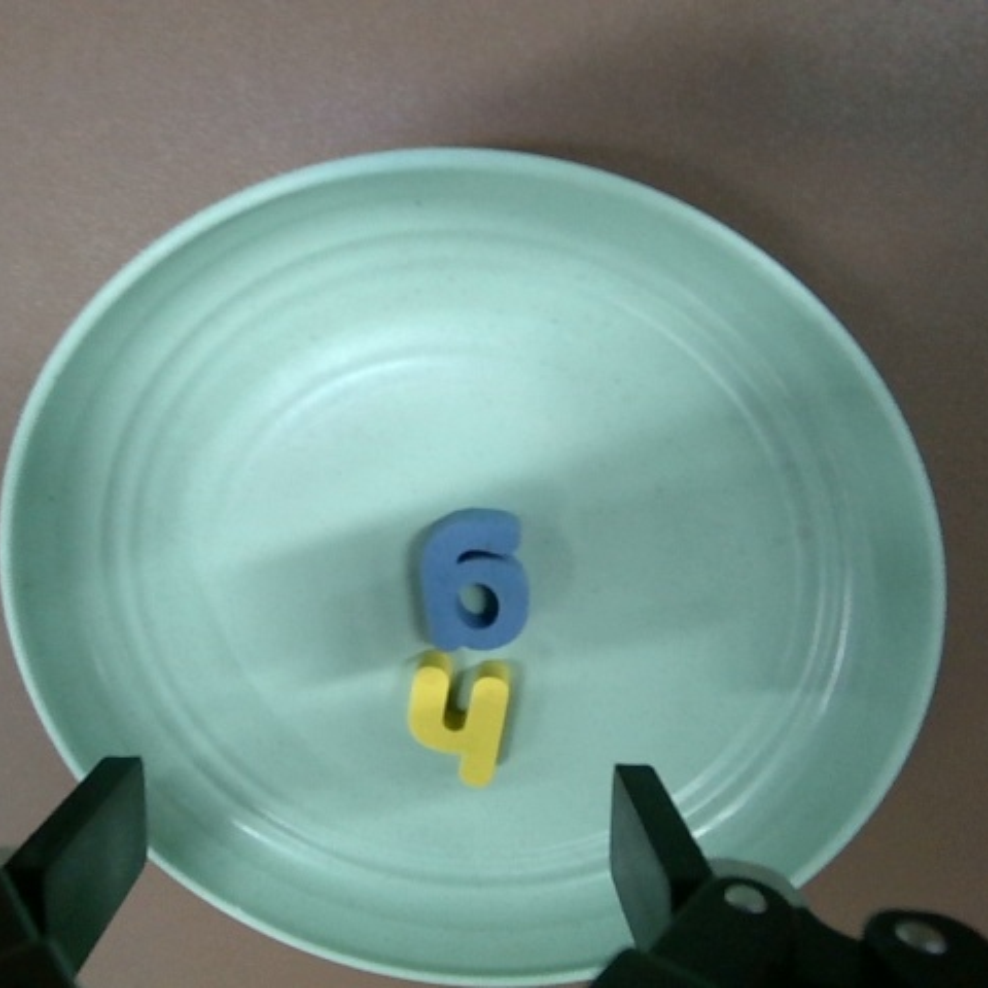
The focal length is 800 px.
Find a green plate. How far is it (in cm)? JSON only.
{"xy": [375, 344], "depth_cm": 17.2}
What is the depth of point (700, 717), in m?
0.19
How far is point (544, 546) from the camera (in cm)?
18.4
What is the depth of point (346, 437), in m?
0.18
